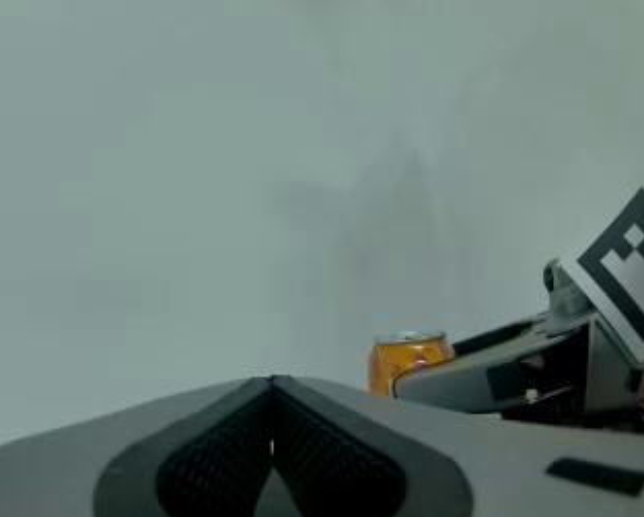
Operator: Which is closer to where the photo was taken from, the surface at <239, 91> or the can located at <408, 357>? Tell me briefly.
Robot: I'd say the can located at <408, 357>.
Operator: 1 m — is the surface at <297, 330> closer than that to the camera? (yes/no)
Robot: Yes.
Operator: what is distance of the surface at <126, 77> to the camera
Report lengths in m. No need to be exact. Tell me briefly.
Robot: 0.29 m or so.
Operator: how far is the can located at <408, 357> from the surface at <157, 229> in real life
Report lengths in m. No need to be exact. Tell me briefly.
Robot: They're about 0.28 m apart.
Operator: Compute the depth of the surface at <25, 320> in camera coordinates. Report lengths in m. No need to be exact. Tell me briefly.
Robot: The surface at <25, 320> sits about 0.20 m away.
